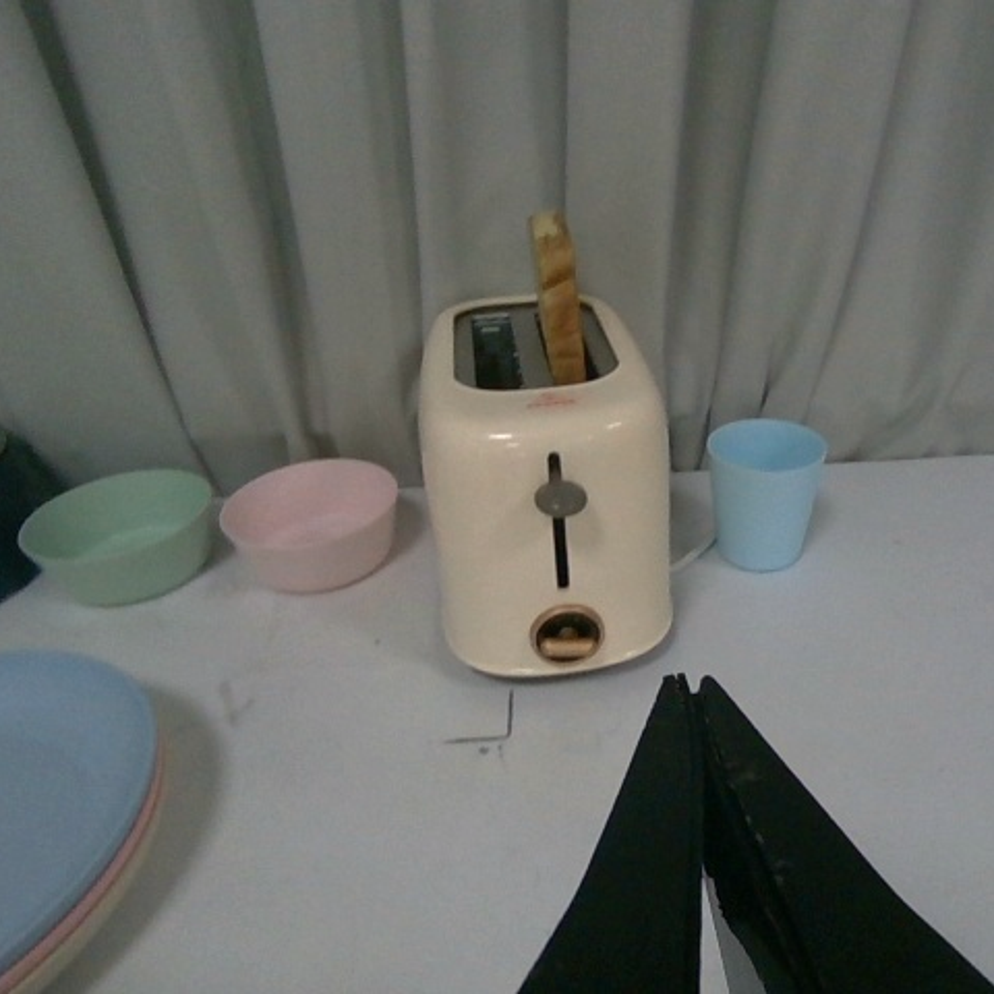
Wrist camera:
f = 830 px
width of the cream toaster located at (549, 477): 12 cm
